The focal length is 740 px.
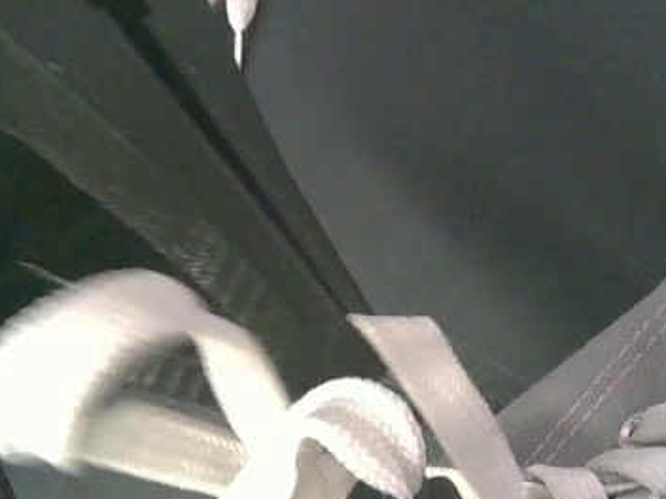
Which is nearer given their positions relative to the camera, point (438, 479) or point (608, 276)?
point (438, 479)

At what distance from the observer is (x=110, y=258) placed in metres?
0.13

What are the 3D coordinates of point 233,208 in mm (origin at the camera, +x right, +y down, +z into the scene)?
(-13, -5, 101)

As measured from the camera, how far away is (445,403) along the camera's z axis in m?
0.11

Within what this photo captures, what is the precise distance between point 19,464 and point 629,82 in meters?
0.24

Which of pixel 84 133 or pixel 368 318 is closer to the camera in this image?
pixel 84 133

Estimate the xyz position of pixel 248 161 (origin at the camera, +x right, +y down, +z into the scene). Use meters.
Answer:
(-0.012, -0.013, 0.108)

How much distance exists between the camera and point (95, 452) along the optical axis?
0.347 ft

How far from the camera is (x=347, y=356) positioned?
0.11 meters

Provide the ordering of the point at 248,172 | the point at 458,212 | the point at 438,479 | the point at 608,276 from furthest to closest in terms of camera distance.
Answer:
the point at 458,212, the point at 608,276, the point at 248,172, the point at 438,479

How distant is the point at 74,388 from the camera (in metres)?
0.10

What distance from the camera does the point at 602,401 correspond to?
0.452ft

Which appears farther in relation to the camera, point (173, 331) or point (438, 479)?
point (173, 331)

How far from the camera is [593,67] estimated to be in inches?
8.10

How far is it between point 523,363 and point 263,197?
109 millimetres

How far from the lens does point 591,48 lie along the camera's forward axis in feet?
0.68

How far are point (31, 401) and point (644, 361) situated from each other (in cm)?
10.6

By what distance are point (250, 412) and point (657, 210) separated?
4.97 inches

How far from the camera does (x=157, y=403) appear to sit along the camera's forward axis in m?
0.11

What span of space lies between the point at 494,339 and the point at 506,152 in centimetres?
5.5

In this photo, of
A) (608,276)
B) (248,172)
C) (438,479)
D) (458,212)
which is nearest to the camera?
(438,479)

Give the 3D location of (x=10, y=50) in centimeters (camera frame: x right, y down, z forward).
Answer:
(-3.6, -2.2, 8.5)

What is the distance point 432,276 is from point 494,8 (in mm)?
87
